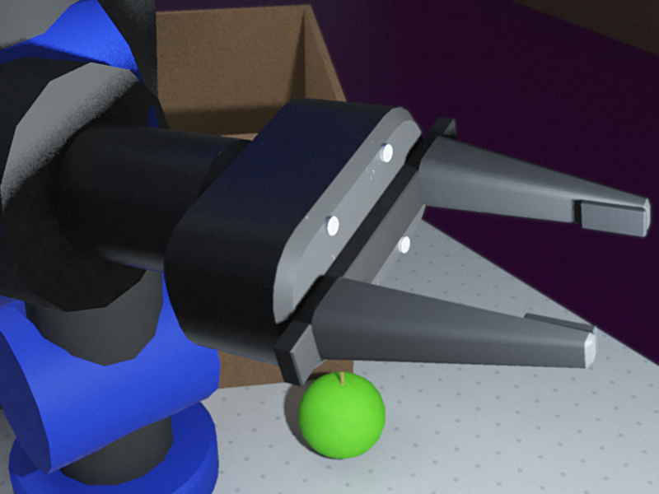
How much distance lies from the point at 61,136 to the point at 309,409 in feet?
1.365

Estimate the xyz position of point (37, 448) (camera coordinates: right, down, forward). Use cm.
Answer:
(-18.1, 12.5, 60.2)

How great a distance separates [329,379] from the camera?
699mm

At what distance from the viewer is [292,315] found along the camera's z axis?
247 millimetres

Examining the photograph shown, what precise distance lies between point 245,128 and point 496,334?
72.9 cm

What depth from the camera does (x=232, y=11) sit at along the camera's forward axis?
34.29 inches

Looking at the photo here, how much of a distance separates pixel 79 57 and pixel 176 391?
0.326 m

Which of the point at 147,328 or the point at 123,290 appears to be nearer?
the point at 123,290

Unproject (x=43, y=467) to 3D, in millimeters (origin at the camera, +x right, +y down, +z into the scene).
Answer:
(-179, 137, 607)

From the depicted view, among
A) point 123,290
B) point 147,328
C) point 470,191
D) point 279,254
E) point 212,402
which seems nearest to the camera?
point 279,254

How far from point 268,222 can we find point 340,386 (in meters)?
0.451

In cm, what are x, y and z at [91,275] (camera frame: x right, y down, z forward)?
(-8.0, 1.0, 32.9)

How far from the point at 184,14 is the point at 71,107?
0.583m

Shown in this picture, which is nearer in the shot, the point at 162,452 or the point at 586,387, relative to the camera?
the point at 162,452

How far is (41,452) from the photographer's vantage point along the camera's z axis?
59.6 cm

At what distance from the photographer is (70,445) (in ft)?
1.918

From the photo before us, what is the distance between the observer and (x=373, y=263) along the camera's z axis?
0.269m

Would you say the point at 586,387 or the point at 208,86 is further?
the point at 208,86

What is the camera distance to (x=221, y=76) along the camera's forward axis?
2.961 feet

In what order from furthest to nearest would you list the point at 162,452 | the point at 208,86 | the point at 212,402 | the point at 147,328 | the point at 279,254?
1. the point at 208,86
2. the point at 212,402
3. the point at 162,452
4. the point at 147,328
5. the point at 279,254

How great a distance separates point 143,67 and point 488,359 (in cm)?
30.0

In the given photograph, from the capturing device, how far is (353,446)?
683 millimetres

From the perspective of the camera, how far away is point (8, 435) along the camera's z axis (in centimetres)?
73.2
